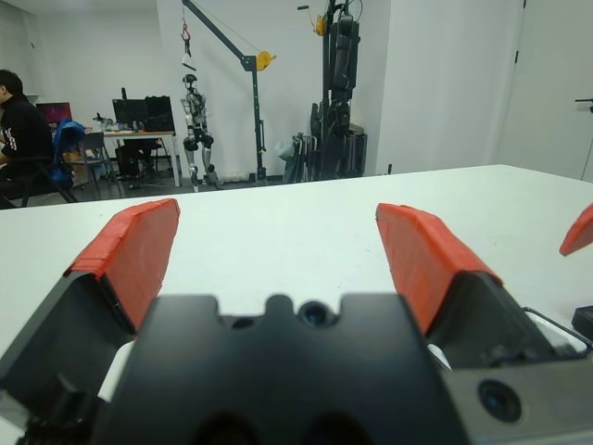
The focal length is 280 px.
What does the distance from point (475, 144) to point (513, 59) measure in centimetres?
85.5

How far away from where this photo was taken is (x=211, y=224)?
18.17 inches

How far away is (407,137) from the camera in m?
3.036

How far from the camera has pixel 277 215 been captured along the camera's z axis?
1.632 ft

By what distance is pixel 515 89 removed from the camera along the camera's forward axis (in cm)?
269.7

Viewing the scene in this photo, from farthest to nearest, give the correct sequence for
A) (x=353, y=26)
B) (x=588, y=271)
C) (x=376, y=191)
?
(x=353, y=26) → (x=376, y=191) → (x=588, y=271)

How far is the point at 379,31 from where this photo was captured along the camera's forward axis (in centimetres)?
278.2

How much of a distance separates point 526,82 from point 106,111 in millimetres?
4581

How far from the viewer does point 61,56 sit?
3156mm

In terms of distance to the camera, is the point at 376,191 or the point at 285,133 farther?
the point at 285,133

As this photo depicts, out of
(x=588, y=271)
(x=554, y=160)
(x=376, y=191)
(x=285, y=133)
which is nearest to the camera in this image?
(x=588, y=271)

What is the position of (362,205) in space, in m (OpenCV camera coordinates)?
(0.162, -0.054, 0.538)

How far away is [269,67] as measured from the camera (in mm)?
3096

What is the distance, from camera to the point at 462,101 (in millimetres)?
2884

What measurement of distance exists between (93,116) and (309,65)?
8.896 feet

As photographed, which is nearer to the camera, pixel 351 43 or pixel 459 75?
pixel 351 43

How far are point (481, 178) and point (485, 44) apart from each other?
9.780 ft

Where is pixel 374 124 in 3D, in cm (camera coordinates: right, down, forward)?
(105.6, -119.4, 306.8)

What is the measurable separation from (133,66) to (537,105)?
425.9 centimetres

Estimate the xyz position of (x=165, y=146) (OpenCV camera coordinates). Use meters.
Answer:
(-1.375, -1.056, 3.376)

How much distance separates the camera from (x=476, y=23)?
8.552 ft

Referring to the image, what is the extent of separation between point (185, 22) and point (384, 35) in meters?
1.984

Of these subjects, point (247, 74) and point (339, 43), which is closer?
point (339, 43)
